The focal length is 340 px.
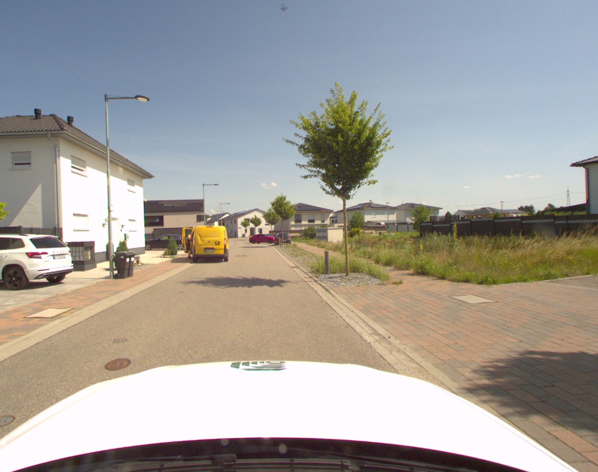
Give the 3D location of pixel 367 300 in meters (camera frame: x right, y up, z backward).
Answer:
(1.45, -1.42, -7.74)

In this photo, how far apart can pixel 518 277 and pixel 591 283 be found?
1.34 metres

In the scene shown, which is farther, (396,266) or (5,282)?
(396,266)

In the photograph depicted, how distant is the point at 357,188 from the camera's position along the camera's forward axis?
10.7 meters

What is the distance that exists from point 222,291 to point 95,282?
4.72m

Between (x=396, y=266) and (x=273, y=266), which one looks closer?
(x=396, y=266)

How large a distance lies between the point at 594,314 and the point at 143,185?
24.4 m

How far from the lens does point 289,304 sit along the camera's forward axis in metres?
7.38

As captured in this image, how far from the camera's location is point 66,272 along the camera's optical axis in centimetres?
954

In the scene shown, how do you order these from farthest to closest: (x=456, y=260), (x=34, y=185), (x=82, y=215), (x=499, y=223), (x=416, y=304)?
(x=499, y=223)
(x=82, y=215)
(x=34, y=185)
(x=456, y=260)
(x=416, y=304)

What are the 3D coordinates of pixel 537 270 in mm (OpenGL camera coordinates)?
(6064, -894, -9693)

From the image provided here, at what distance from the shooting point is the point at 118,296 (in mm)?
7973

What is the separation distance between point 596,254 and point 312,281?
342 inches

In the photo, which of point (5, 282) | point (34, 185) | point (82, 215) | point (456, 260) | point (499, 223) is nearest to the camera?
point (5, 282)

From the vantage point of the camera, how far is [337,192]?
35.0 feet

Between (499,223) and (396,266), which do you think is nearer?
(396,266)

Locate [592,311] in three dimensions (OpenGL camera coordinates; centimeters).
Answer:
(473, -122, -626)

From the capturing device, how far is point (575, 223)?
96.5 feet

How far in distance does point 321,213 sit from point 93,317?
7324 cm

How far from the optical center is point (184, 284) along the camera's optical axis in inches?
402

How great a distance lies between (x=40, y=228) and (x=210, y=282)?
886 cm

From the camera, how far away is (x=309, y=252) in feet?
79.2

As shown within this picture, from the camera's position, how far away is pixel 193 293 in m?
8.61
